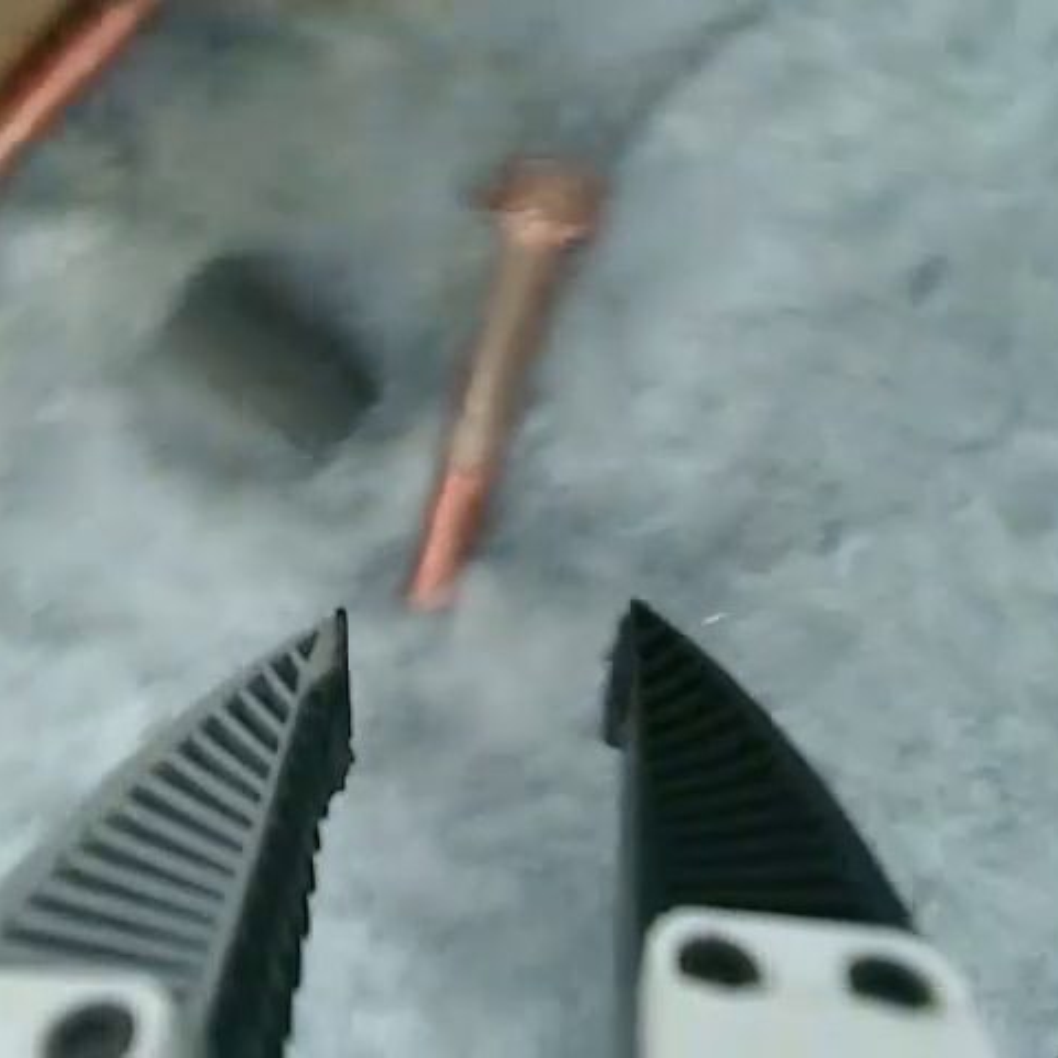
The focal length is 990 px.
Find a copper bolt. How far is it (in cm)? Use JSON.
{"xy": [545, 203], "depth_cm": 16.1}
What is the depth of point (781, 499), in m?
0.17
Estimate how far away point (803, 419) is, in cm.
16.8
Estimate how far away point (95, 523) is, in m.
0.18
